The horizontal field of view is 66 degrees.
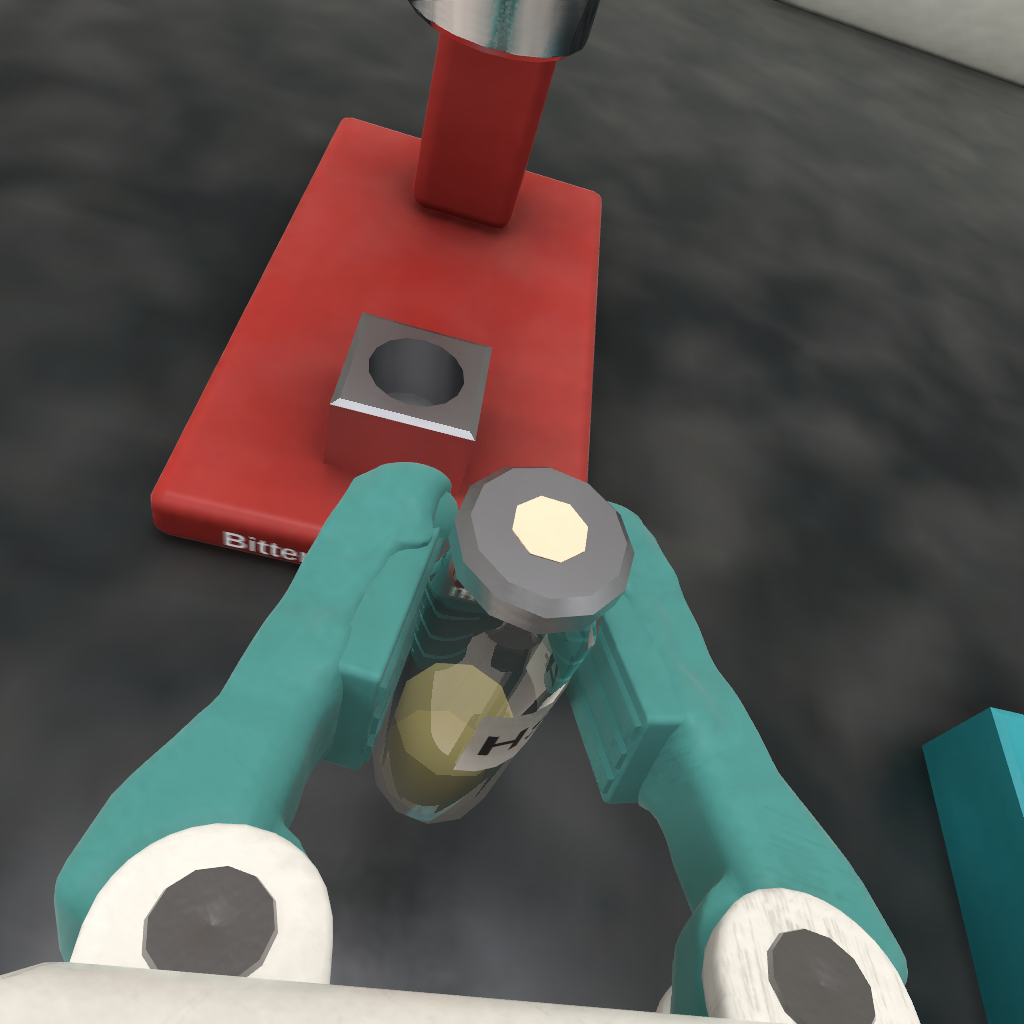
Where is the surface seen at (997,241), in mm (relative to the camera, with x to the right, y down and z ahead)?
(292, -163, 476)

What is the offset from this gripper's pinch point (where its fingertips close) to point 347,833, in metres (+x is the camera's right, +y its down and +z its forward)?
(-0.036, 0.070, 0.061)

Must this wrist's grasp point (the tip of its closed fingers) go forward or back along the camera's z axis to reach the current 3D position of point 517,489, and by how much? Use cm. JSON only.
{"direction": "back", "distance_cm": 3.2}

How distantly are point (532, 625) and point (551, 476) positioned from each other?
19 mm

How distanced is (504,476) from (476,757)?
0.044 meters

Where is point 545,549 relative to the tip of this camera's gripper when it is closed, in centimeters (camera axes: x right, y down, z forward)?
(0.6, -0.1, -3.7)

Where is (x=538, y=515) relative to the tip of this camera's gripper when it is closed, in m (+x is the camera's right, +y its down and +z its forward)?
(0.006, -0.004, -0.034)

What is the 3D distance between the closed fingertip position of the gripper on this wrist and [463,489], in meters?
0.110

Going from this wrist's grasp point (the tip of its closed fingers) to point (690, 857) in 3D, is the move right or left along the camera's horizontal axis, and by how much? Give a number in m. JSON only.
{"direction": "right", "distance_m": 0.022}

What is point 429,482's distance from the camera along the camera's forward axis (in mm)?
108

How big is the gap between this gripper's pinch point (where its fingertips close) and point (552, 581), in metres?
0.039

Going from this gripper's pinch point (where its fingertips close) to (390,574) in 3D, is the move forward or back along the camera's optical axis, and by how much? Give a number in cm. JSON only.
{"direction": "back", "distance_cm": 2.5}

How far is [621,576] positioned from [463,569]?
18 mm

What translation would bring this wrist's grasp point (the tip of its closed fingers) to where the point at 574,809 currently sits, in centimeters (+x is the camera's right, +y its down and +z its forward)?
(1.9, 7.1, 7.8)

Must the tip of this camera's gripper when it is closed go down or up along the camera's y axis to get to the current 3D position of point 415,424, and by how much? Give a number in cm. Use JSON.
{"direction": "up", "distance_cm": 2.8}

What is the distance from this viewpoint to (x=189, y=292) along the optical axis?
10.89 inches

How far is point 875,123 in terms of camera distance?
542 millimetres

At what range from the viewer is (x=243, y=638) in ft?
0.676

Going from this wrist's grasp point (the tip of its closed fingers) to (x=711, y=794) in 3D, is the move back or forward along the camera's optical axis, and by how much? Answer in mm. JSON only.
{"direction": "back", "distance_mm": 38}

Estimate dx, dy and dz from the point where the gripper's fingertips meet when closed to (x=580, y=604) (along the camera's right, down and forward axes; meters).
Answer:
(0.010, 0.005, -0.039)
